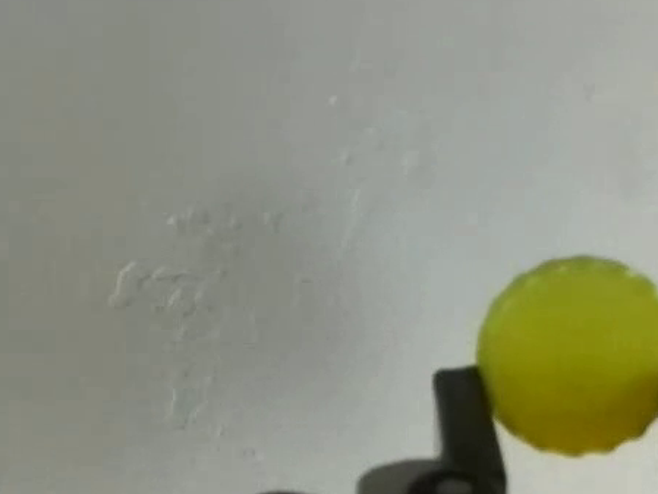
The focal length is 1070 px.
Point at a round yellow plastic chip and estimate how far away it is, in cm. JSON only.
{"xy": [576, 343], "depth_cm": 16.6}
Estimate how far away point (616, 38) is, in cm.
33.4
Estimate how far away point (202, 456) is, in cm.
29.5
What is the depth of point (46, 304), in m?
0.285
